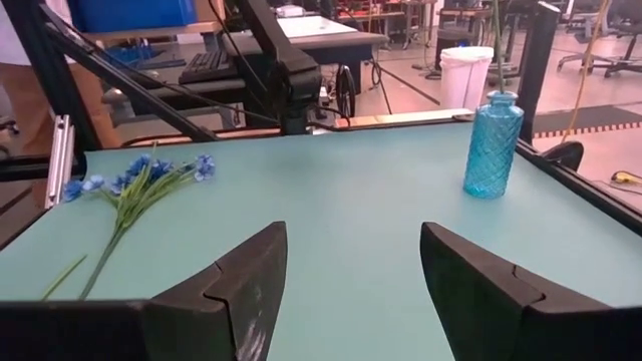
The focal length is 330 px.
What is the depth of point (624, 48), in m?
4.137
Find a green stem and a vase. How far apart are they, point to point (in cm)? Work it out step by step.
Green stem: pixel (74, 265), depth ≈ 36.2 cm
Vase: pixel (498, 115), depth ≈ 38.7 cm
Offset in the image plane ≈ 51.9 cm
Depth offset = 38.7 - 36.2 = 2.5 cm
Straight-line distance = sqrt(offset in the image plane^2 + depth offset^2) = sqrt(51.9^2 + 2.5^2) = 52.0 cm
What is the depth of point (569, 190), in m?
0.436
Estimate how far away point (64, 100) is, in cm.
50.9
